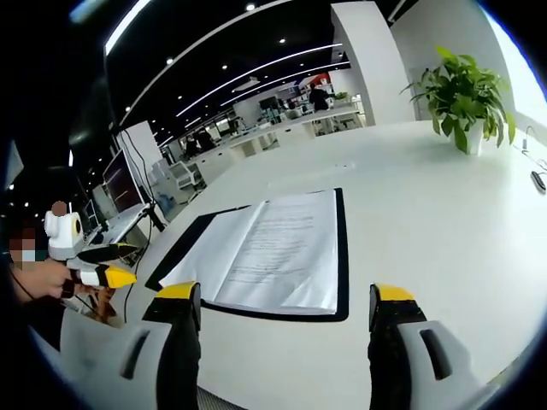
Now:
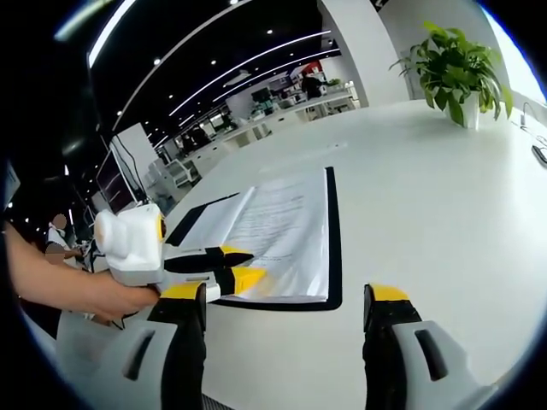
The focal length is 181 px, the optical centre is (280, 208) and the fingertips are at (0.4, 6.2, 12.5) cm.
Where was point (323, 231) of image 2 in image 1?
[333, 251]
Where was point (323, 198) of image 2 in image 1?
[332, 219]
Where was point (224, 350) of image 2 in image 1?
[237, 355]
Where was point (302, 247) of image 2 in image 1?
[314, 263]
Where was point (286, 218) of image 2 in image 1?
[297, 235]
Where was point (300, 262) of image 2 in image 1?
[312, 278]
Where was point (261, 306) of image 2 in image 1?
[275, 316]
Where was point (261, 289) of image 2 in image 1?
[275, 300]
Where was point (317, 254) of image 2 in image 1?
[329, 272]
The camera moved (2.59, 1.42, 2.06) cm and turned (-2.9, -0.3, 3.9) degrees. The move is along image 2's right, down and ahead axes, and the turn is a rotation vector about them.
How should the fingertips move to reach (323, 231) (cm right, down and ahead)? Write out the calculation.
Match in image 1: (333, 251)
Lens distortion: too large to triangulate
Estimated depth ≈ 23.3 cm
Right of the camera ≈ 5.7 cm
Down from the camera ≈ 3.1 cm
From the fingertips = (right, down, depth) - fingertips = (5.7, 3.1, 23.3) - (0.4, 6.2, 12.5) = (5.3, -3.1, 10.8) cm
Between the fingers? no
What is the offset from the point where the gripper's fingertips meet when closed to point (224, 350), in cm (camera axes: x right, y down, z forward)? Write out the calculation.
Match in image 1: (237, 355)
Lens distortion: too large to triangulate
Estimated depth ≈ 15.4 cm
Right of the camera ≈ -6.6 cm
Down from the camera ≈ 16.5 cm
From the fingertips = (right, down, depth) - fingertips = (-6.6, 16.5, 15.4) - (0.4, 6.2, 12.5) = (-7.0, 10.3, 2.9) cm
Between the fingers? no
